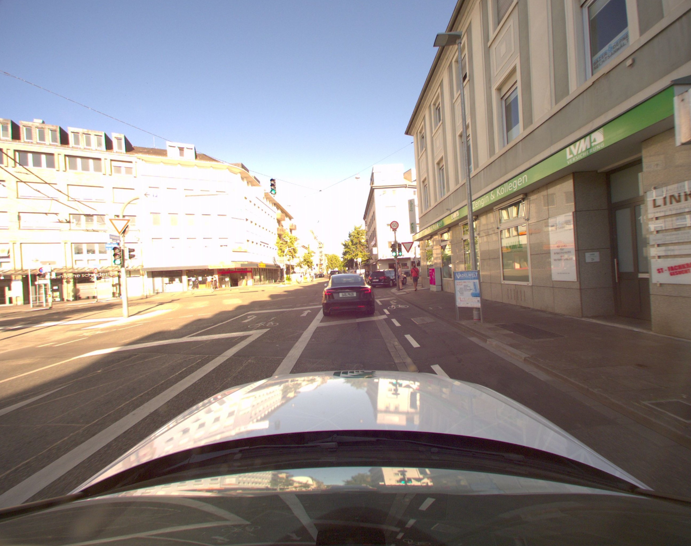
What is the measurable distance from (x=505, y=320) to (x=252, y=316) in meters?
8.26

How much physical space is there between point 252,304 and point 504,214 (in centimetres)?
1231

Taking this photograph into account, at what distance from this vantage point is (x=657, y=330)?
426 centimetres

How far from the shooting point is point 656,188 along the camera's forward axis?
4.15 meters

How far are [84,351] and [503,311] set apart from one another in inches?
418

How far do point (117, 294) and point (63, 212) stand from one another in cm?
1002

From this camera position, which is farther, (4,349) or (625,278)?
(4,349)

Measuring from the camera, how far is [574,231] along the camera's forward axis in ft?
18.9

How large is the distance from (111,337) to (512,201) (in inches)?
497

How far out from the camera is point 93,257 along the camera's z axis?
2969cm

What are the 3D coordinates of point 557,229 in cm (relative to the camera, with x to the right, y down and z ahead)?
(515, -105, 620)

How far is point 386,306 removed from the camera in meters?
10.6

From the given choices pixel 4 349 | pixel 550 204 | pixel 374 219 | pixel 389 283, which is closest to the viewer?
pixel 550 204

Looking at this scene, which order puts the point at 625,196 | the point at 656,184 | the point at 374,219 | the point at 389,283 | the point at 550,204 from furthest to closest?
the point at 374,219 → the point at 389,283 → the point at 550,204 → the point at 625,196 → the point at 656,184

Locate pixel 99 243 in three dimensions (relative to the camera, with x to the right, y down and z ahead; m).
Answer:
(-27.59, -3.32, 29.70)

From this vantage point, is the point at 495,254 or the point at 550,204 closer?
the point at 550,204

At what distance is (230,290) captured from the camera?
30673 mm

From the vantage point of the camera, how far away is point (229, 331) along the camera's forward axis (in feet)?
24.3

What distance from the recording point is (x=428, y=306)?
9.18 meters

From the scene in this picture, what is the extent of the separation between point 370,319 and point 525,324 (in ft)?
13.4

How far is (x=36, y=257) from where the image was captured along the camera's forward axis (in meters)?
27.8

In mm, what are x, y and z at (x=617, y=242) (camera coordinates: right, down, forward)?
(5957, -668, 5565)
